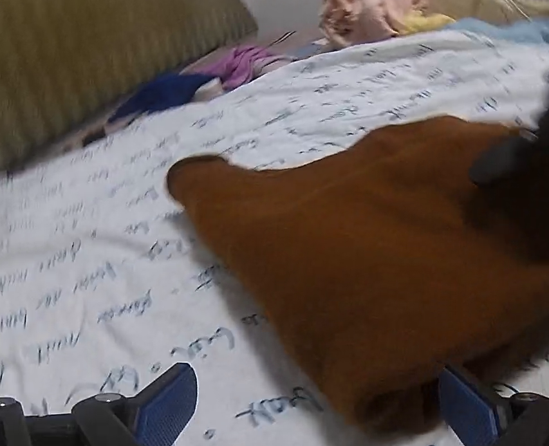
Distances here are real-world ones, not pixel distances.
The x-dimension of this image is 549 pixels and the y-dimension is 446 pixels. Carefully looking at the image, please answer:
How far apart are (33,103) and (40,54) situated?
0.146 m

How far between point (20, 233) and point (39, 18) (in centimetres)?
98.1

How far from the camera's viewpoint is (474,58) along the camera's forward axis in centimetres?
56.5

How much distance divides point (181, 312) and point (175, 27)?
1.659 metres

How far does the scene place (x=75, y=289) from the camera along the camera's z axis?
0.355 m

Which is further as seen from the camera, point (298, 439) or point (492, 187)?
point (492, 187)

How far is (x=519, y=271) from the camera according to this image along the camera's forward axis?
19.9 centimetres

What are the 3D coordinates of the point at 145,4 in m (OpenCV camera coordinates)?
(-0.469, -0.779, 1.555)

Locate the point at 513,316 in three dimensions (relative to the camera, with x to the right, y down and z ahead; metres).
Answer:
(0.099, 0.038, 0.180)

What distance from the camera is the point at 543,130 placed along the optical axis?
0.193 meters

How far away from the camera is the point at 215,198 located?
0.345m

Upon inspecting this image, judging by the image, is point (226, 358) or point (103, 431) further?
point (226, 358)

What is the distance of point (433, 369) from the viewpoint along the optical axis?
169mm

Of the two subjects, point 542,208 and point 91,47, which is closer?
point 542,208

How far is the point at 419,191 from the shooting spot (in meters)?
0.265

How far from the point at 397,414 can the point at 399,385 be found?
0.023 metres

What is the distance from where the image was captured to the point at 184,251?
0.358m

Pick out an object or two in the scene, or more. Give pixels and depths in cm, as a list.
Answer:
- bed [2,291]: 37.7 cm
- sweater [389,266]: 21.8 cm
